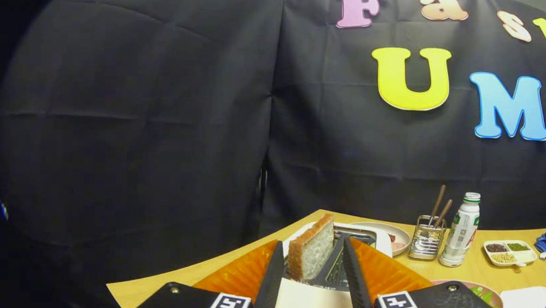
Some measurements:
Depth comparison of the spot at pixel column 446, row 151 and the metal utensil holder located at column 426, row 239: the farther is the spot at pixel column 446, row 151.
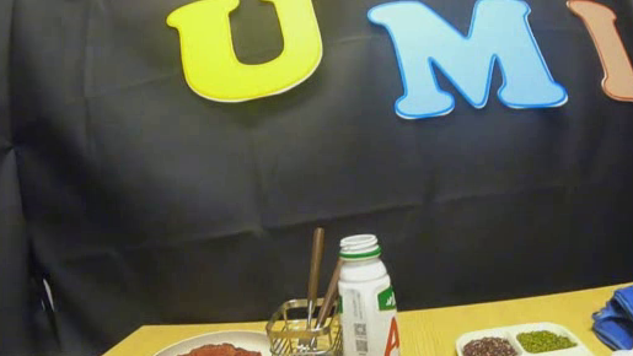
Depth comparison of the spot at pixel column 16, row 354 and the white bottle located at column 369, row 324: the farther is the spot at pixel column 16, row 354.
